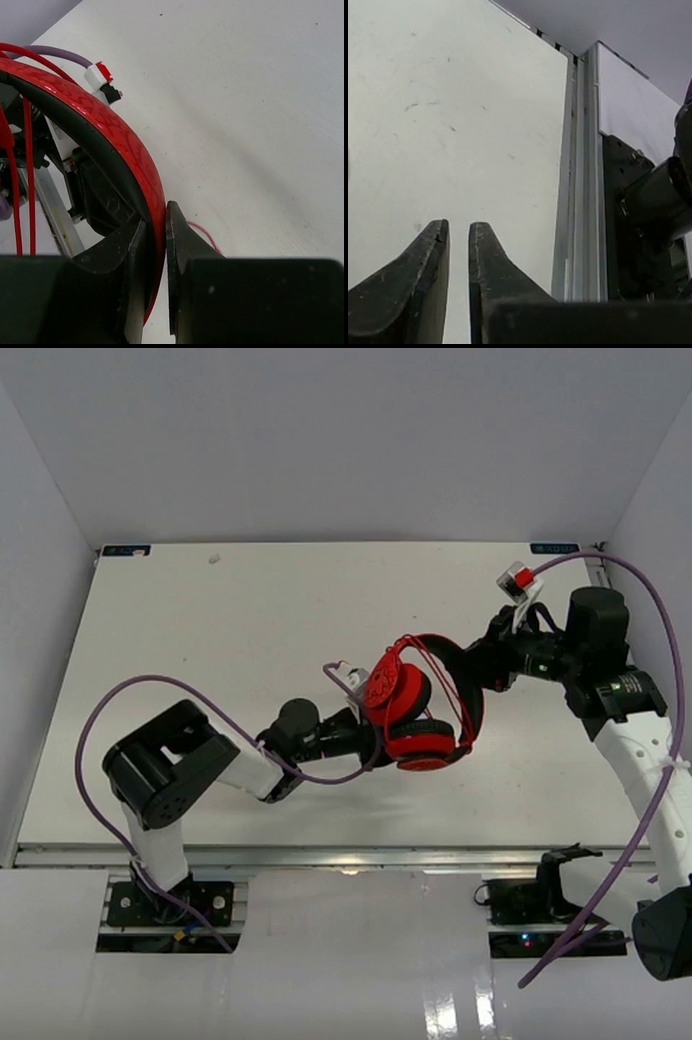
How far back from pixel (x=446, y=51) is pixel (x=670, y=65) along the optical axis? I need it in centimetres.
24.4
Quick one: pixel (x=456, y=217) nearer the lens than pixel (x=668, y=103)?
yes
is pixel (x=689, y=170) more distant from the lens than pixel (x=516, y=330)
yes
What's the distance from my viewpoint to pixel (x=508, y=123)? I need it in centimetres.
41.0
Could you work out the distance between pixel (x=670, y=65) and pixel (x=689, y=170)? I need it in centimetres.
34.0
